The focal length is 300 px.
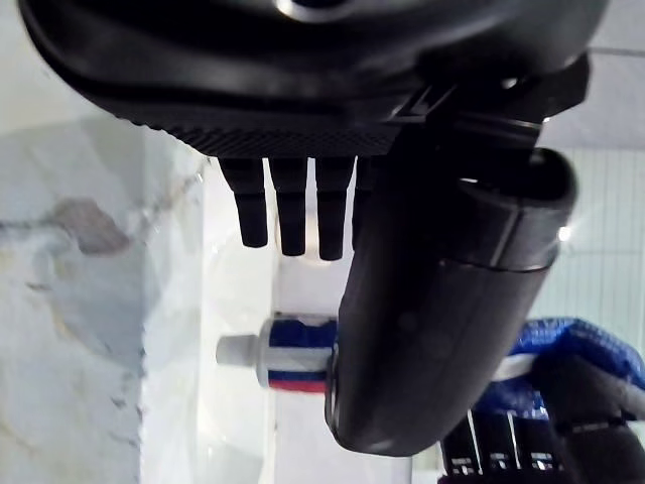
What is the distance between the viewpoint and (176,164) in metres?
0.233

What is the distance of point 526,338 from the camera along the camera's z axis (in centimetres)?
14.6

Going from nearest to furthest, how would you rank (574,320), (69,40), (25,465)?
(69,40) → (574,320) → (25,465)

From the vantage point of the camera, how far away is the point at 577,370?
134 mm

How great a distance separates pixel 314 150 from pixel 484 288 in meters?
0.048

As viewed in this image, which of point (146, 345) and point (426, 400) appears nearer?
point (426, 400)

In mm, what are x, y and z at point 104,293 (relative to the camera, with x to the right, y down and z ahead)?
(-153, 26, 200)

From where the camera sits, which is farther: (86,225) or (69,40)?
(86,225)

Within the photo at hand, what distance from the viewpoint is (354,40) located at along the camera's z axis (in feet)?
0.134

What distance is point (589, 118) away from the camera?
0.615m

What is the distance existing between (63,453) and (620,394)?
311mm

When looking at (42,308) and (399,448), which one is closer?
(399,448)

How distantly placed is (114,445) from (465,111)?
26.6 centimetres

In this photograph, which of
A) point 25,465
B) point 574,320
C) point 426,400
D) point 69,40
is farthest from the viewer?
point 25,465

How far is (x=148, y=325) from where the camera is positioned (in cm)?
20.3

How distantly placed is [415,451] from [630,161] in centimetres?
87.5

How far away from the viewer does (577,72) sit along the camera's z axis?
48mm

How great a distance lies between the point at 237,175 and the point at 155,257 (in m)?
0.135

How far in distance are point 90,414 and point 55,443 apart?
3.1 centimetres

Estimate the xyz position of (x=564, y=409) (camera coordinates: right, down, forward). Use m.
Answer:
(0.096, 0.066, 0.130)

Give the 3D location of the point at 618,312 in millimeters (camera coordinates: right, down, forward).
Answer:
(607, 127, 663)

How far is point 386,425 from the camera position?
0.250ft

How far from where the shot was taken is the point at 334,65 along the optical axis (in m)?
0.044
